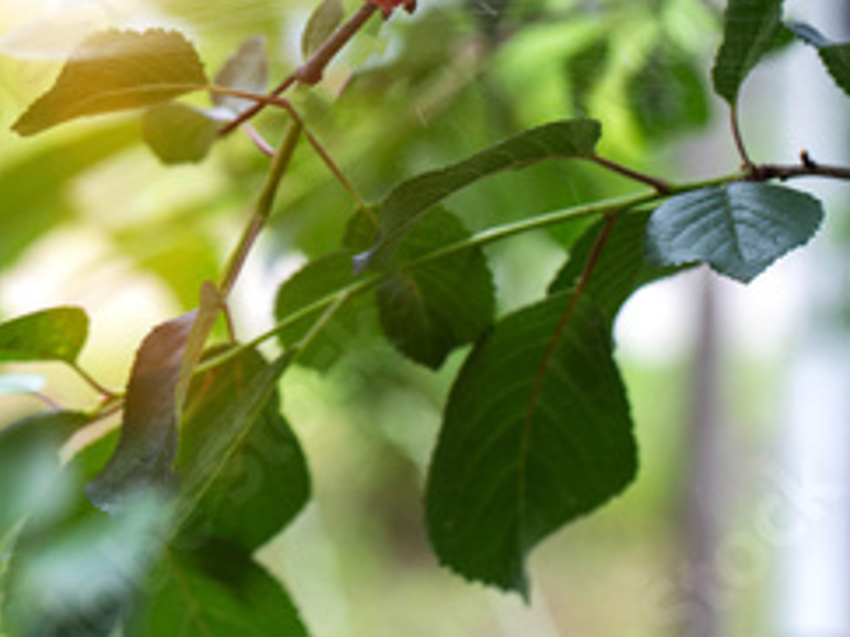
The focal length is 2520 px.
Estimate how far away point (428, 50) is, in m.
0.750
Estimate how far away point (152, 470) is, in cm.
52.4
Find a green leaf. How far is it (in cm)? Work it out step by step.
Pixel: (529, 439)
Edges: (470, 575), (589, 302)
Apparent size = sqrt((589 - 470)^2 + (575 - 302)^2) = 298 px
Real size ≈ 7.5 cm
Depth = focal length * real size / apparent size = 2520 * 7.5 / 298 = 63.4 cm
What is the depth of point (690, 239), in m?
0.541
